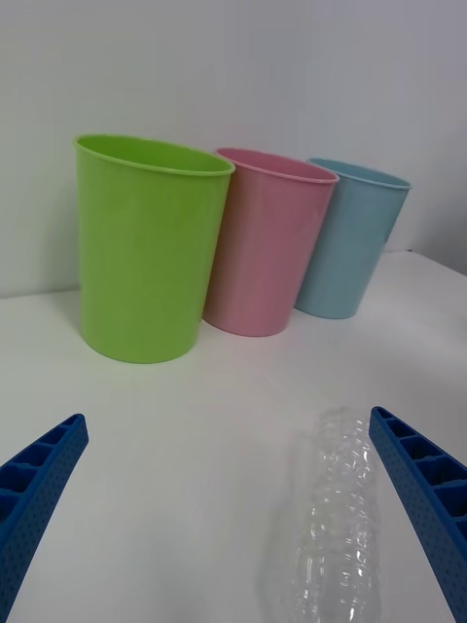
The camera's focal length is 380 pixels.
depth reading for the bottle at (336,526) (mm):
291
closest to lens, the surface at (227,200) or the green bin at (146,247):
green bin at (146,247)
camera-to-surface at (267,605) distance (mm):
252
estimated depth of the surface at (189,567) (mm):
265
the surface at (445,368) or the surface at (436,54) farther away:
surface at (436,54)
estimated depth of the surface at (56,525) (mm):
276
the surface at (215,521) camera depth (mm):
298
